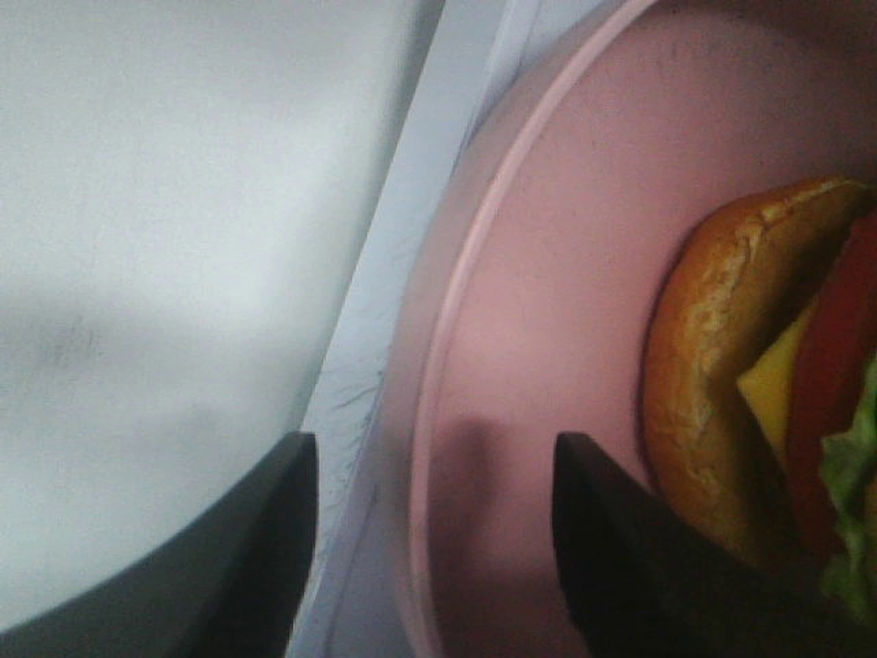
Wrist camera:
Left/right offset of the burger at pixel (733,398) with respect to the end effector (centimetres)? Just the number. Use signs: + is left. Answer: -7.6
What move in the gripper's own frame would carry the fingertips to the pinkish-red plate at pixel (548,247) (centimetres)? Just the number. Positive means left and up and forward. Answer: (-2.7, +2.7, +5.4)
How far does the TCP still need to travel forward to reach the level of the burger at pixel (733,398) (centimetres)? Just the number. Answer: 5.2
